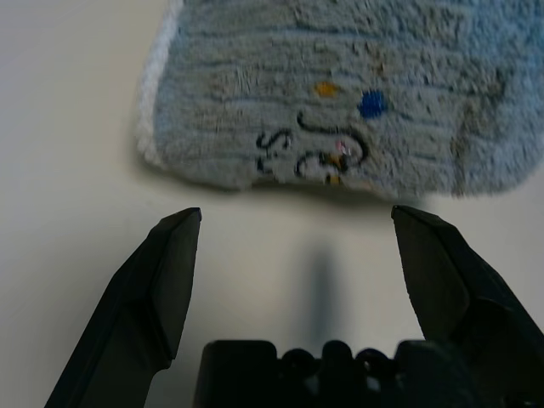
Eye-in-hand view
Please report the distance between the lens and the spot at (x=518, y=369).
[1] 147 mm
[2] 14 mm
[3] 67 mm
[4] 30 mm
3
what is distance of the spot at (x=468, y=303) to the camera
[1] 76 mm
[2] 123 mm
1
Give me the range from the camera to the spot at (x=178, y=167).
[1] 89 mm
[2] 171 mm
2
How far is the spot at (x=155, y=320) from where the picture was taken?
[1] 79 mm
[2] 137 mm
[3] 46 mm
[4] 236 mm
1
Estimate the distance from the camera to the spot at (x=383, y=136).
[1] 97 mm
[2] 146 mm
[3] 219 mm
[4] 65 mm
2
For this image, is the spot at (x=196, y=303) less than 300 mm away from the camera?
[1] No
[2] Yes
2
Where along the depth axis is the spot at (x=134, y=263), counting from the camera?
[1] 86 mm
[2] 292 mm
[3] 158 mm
1
